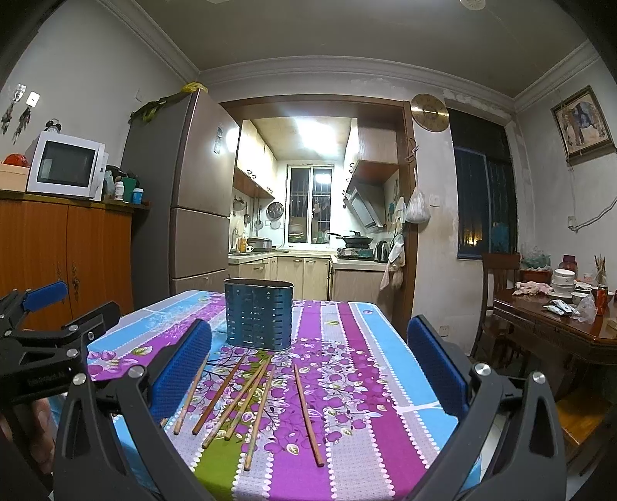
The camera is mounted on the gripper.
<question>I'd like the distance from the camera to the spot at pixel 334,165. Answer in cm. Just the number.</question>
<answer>376.4</answer>
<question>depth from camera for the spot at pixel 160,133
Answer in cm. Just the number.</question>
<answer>101.5</answer>
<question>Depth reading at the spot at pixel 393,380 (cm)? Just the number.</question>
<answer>35.6</answer>
